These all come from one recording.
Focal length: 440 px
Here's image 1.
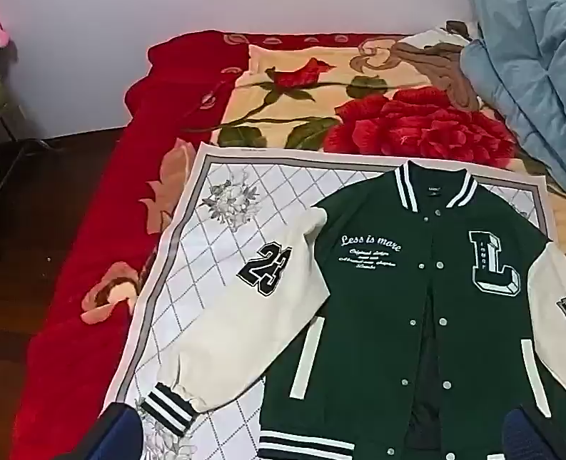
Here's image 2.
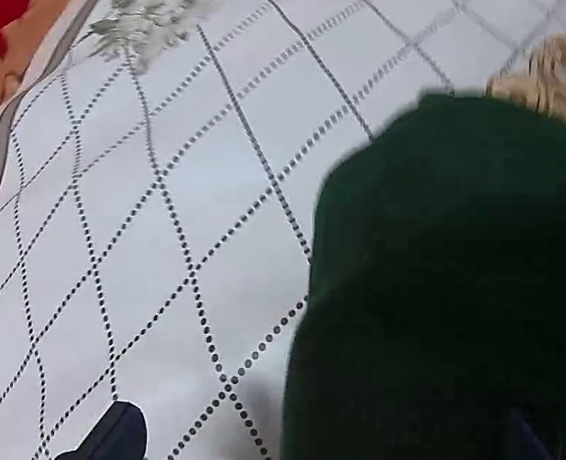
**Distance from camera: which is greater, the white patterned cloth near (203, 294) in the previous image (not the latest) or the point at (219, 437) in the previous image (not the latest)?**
The white patterned cloth near (203, 294) in the previous image (not the latest), I'd say.

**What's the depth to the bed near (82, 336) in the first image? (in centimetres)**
Roughly 80.2 cm.

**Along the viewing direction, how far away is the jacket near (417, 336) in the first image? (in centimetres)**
The depth is 72.9 cm.

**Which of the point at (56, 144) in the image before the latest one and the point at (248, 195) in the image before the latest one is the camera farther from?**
That would be the point at (56, 144) in the image before the latest one.

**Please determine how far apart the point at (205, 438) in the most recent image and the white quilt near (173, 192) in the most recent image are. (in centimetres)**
That's roughly 13.6 cm.

